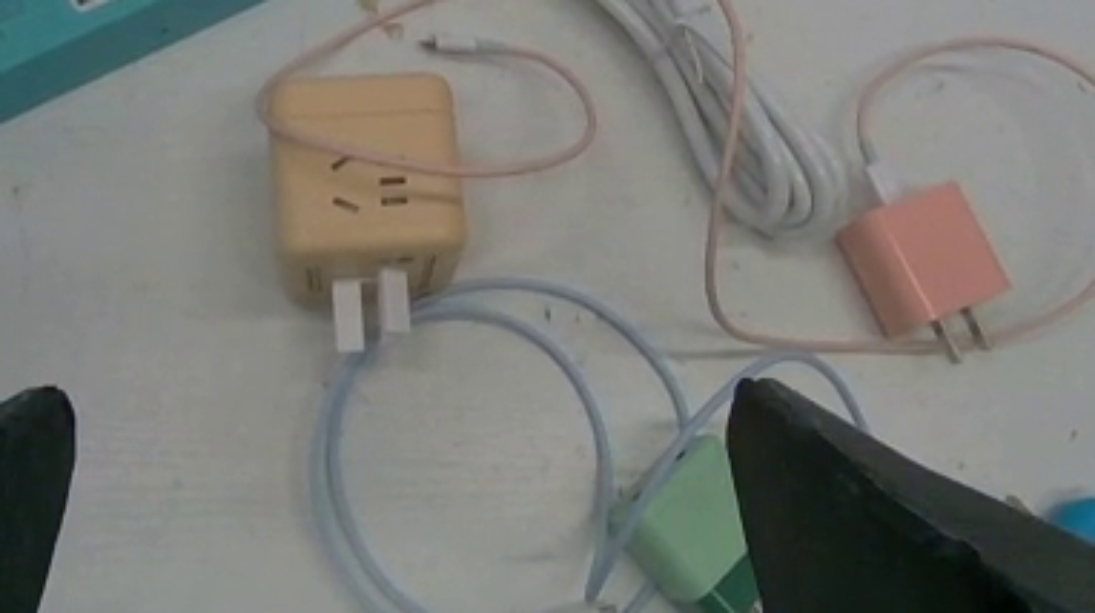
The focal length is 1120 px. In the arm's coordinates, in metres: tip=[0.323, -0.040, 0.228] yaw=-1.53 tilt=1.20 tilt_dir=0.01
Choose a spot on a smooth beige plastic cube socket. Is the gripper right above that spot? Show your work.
Smooth beige plastic cube socket: at (354, 219)
Where the gripper would land: (377, 532)
Gap right in the image: about -0.010 m
Gap up in the image: about 0.082 m
Image right, in the arm's axes = (cos(yaw), sin(yaw)) = (cos(-1.53), sin(-1.53)) = (0.041, -0.999)
Image up, in the arm's axes = (-sin(yaw), cos(yaw)) = (0.999, 0.041)
Move = gap right * image right + gap up * image up = -0.010 * (0.041, -0.999) + 0.082 * (0.999, 0.041) = (0.082, 0.013) m
New position = tip + move = (0.323, -0.040) + (0.082, 0.013) = (0.405, -0.027) m
Distance to move = sqrt(0.082^2 + 0.013^2) = 0.083 m
Lined up (within 0.02 m)? 0.083 >= 0.02, so no
